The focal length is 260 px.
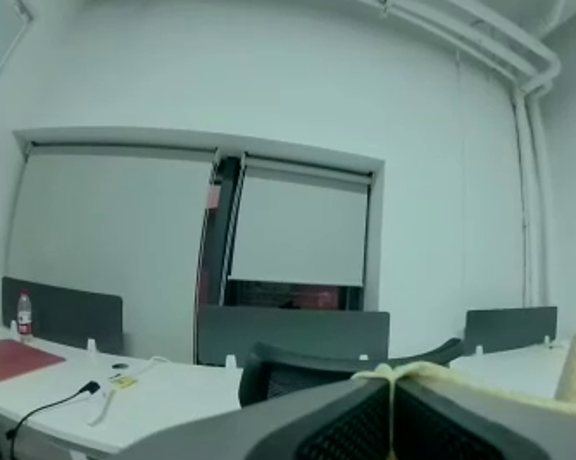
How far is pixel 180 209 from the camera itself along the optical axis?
4.385ft

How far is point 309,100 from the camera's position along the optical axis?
4.292ft

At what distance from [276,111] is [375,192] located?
650 millimetres

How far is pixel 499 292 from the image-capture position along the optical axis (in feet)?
3.70

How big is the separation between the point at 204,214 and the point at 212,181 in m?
0.18

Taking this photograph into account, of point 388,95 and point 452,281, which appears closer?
point 452,281

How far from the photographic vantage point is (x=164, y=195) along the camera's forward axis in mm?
1347

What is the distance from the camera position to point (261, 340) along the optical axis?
103.9cm

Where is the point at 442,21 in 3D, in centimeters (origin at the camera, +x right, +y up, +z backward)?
(80.9, 132.9, -117.8)

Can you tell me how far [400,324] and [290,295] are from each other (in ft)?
1.94

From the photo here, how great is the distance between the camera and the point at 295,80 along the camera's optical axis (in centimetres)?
132.9

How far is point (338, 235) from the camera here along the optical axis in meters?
1.37

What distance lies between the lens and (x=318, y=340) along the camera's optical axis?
1031mm

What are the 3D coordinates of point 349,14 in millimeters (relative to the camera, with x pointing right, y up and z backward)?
(281, 1426, -1448)

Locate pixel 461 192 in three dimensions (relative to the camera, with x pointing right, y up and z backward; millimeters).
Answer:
(949, 236, -1235)

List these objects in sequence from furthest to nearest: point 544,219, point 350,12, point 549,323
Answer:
1. point 350,12
2. point 544,219
3. point 549,323

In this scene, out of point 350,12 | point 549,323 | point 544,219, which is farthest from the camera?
point 350,12

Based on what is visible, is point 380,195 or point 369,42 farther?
point 369,42

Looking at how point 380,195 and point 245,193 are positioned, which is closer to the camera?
point 380,195

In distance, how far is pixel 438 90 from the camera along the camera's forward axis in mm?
1360

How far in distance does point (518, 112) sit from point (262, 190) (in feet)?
6.18

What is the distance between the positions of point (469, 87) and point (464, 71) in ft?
0.47

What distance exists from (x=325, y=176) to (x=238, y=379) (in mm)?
1047
